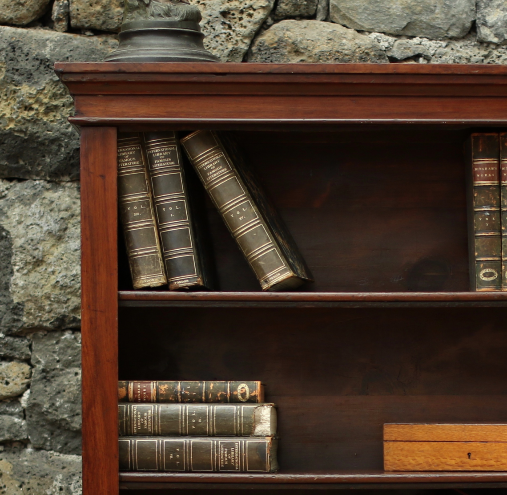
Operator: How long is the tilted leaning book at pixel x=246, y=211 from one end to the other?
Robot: Roughly 0.26 meters
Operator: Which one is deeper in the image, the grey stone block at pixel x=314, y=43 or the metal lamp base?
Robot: The grey stone block
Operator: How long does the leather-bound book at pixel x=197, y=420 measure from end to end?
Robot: Roughly 0.22 meters
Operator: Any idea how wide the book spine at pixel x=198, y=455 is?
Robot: Roughly 0.04 meters
